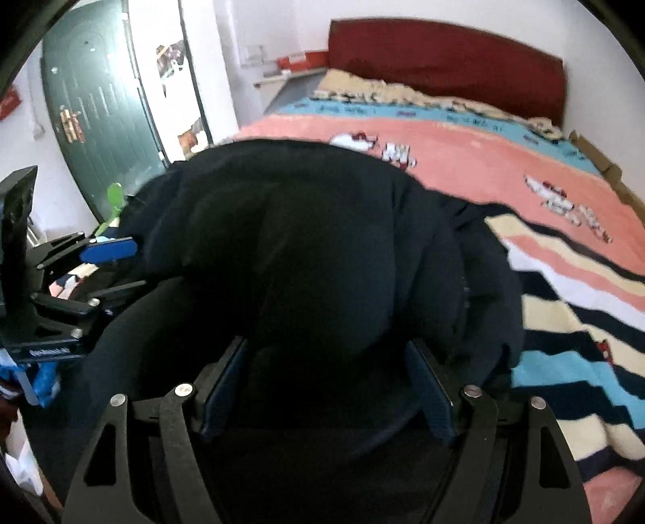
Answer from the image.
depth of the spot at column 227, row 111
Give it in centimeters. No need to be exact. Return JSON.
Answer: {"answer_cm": 107}
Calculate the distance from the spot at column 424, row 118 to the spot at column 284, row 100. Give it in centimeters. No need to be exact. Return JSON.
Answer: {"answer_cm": 90}
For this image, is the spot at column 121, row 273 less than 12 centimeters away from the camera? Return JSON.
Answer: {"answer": false}
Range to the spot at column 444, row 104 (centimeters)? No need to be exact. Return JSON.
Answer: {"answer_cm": 91}
